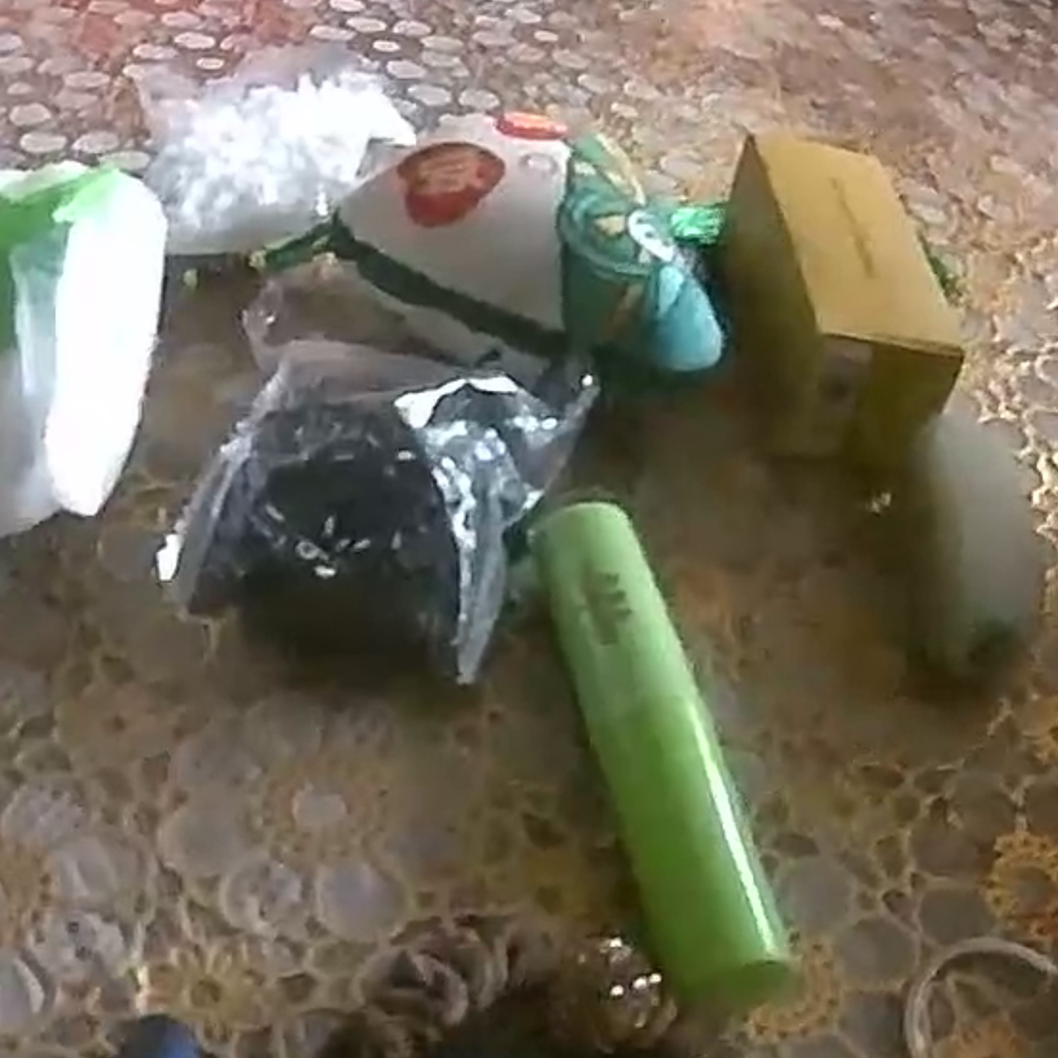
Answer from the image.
the light green plastic tube distance from lens = 19.1 centimetres
the light green plastic tube measured width = 1.7 centimetres
